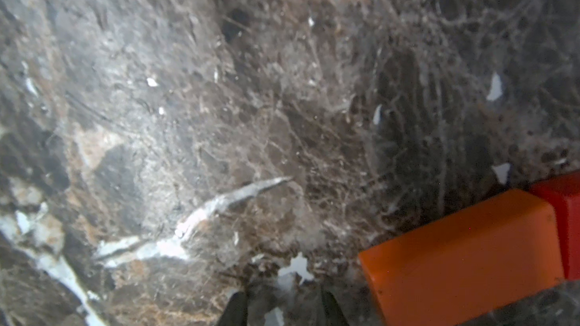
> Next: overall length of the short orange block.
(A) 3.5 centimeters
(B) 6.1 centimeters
(B)
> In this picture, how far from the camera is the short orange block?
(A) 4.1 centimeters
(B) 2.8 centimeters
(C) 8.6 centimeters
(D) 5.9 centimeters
(C)
